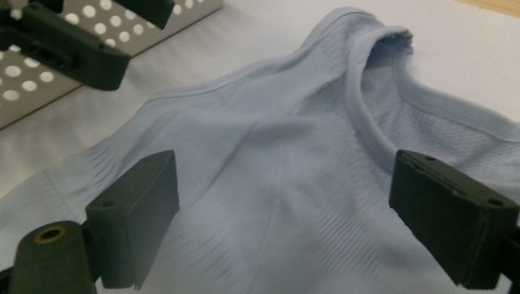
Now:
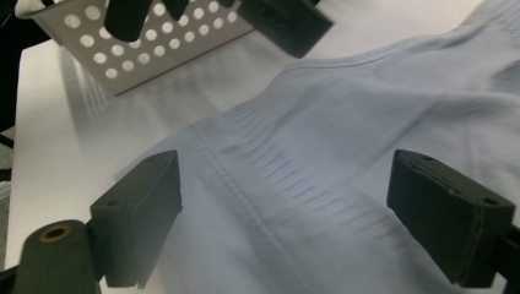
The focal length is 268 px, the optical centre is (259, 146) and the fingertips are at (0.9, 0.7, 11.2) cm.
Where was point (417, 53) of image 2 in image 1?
[255, 78]
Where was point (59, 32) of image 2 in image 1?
out of view
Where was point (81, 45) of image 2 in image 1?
out of view
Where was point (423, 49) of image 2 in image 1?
[260, 74]
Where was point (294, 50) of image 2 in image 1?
[105, 87]
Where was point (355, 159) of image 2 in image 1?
[194, 188]
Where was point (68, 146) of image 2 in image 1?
out of view
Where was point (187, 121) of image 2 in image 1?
[52, 161]
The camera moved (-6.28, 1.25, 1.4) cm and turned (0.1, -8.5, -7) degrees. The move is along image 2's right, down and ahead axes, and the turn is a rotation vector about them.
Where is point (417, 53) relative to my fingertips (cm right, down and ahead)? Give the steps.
Same point in image 1: (255, 78)
Lens distortion: small
With the camera's turn undone = (255, 78) rotated by (-0.1, 8.5, 7) degrees = (303, 80)
Shift in x = 303 - 417 = -114 px
Pixels from centre = 303 - 259 = 44 px
Depth = (focal length · move right - pixels from centre · move ahead) / shift = (268 · (-6.28) - 44 · 1.4) / (-114) = (-1683.04 - 61.6) / (-114) = -1744.64 / (-114) = 15.3 cm
Right of the camera = (x - centre x) · depth / focal length = (417 - 259) · 15.3 / 268 = 9.0 cm
Down from the camera = (y - centre y) · depth / focal length = (53 - 146) · 15.3 / 268 = -5.3 cm
From the fingertips = (right, down, depth) - fingertips = (9.0, -5.3, 15.3) - (0.9, 0.7, 11.2) = (8.1, -6.0, 4.1) cm
Between the fingers? no
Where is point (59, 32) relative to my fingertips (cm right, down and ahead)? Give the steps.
Same point in image 1: out of view, so can't triangulate
Depth by eye ≈ 18.8 cm
Right of the camera ≈ -14.2 cm
Down from the camera ≈ -8.1 cm
From the fingertips = (right, down, depth) - fingertips = (-14.2, -8.1, 18.8) - (0.9, 0.7, 11.2) = (-15.1, -8.8, 7.6) cm
Between the fingers? no
